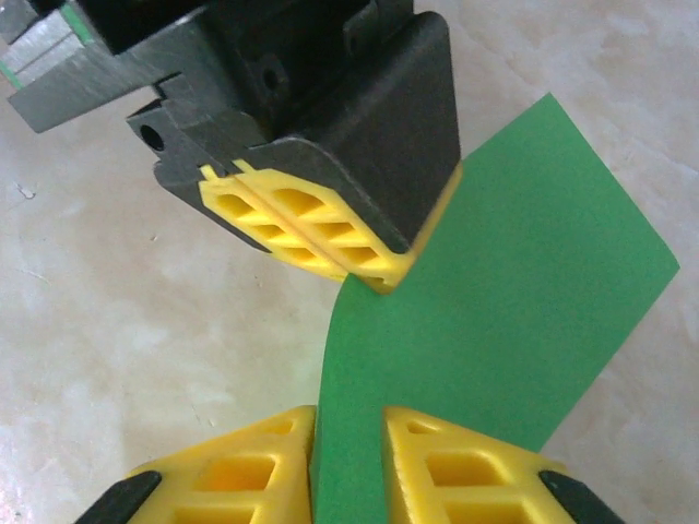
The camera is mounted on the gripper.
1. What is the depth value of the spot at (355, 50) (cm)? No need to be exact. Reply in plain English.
The camera sees the spot at (355, 50) at a depth of 8 centimetres.
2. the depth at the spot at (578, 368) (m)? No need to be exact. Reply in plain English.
Relative to the camera, the spot at (578, 368) sits at a depth of 0.16 metres.
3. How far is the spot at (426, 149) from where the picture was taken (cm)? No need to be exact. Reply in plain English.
The spot at (426, 149) has a depth from the camera of 9 centimetres.
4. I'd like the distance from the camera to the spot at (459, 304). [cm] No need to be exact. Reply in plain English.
The distance from the camera to the spot at (459, 304) is 16 centimetres.
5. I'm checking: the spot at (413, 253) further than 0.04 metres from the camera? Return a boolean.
True
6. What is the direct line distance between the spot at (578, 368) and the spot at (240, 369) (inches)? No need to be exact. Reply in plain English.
Taking depth into account, the spot at (578, 368) and the spot at (240, 369) are 5 inches apart.
